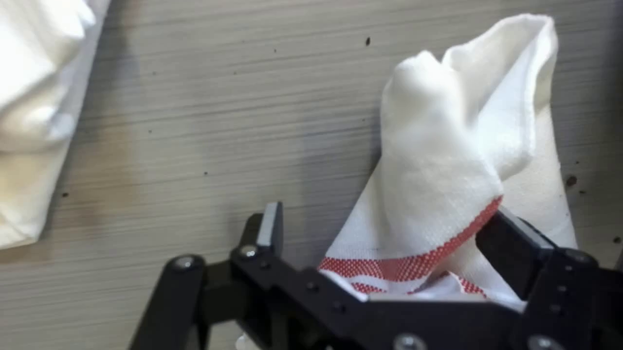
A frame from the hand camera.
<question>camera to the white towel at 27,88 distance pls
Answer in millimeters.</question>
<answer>127</answer>
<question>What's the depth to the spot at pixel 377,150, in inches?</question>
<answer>7.0</answer>
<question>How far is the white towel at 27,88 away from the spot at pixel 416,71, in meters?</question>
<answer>0.138</answer>
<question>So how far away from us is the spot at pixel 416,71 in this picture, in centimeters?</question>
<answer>12.7</answer>
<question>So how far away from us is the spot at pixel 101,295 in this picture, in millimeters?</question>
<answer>208</answer>
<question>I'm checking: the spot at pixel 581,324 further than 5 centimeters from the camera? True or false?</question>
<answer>True.</answer>
